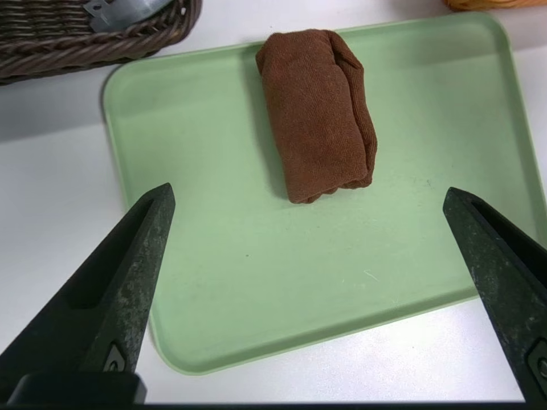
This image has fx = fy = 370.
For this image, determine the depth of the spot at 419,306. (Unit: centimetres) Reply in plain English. The spot at 419,306 sits about 34.0 cm away.
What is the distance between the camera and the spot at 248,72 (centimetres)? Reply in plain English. 33.3 cm or so.
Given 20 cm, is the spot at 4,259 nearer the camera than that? No
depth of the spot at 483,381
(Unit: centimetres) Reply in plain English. 34.5 cm.
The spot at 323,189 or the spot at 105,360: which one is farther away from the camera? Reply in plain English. That's the spot at 323,189.
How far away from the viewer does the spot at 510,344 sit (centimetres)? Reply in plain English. Its depth is about 8.7 cm.
